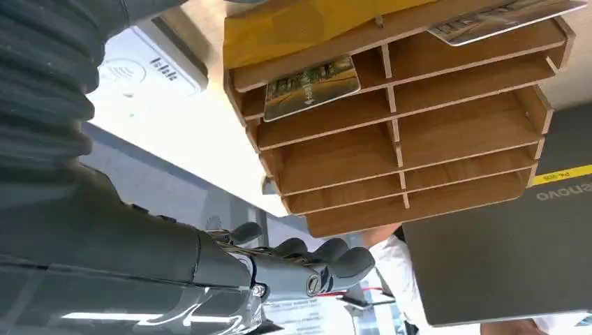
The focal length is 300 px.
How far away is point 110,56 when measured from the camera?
0.202 m

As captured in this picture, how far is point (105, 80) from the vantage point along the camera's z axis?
0.722 feet

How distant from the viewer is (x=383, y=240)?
40.17 inches

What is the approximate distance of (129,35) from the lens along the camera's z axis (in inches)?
7.45
